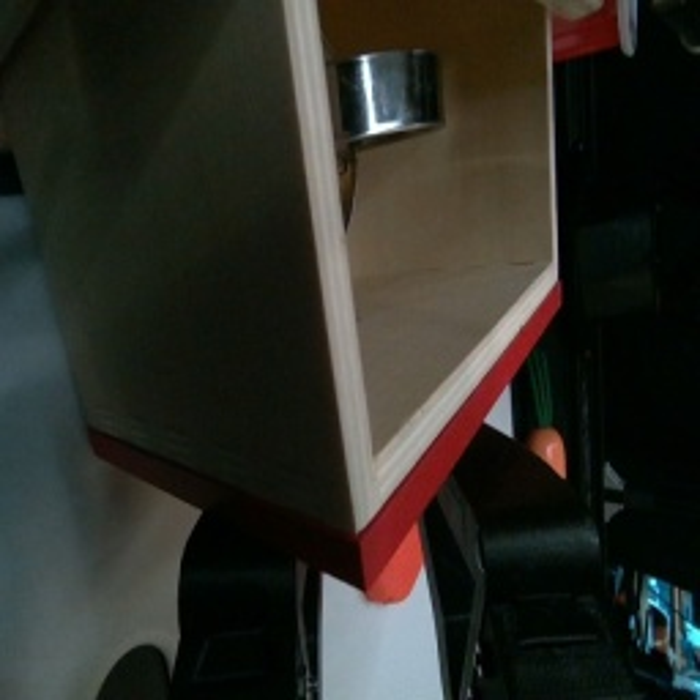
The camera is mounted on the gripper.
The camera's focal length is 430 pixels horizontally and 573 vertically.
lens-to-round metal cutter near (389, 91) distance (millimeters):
113
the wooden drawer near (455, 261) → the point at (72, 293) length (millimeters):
107
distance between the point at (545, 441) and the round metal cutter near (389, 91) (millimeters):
340
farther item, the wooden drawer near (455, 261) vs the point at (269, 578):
wooden drawer near (455, 261)
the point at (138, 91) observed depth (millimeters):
69
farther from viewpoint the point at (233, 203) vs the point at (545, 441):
point at (545, 441)
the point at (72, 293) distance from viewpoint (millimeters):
97
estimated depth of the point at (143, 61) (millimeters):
67
